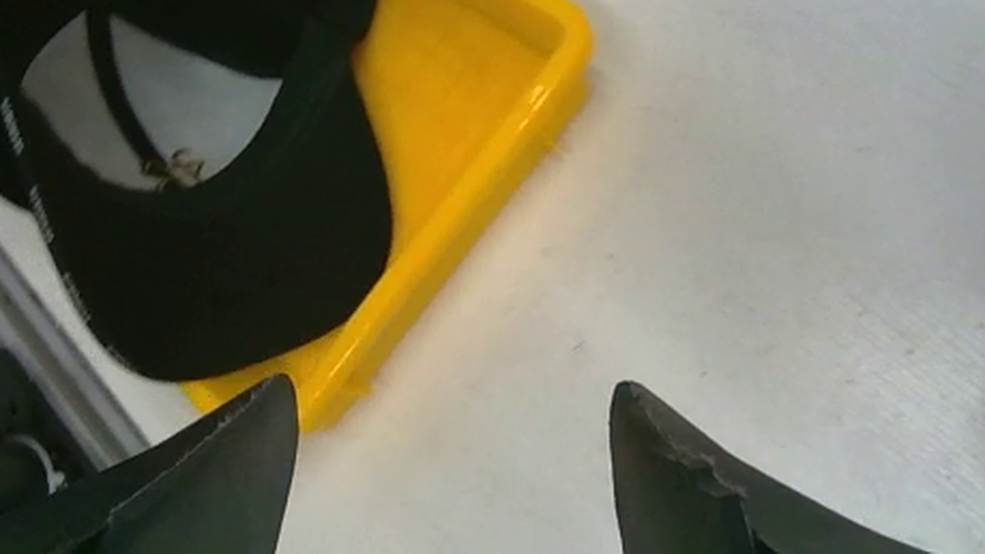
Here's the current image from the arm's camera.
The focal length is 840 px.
Prompt: Getting the black hat near x=215, y=228 to the yellow tray near x=473, y=56 means moving it which way on screen, right or left?
Response: right

Prompt: Taking the black hat near x=215, y=228 as the starting point, is the yellow tray near x=473, y=56 up or down in the frame?
Response: up

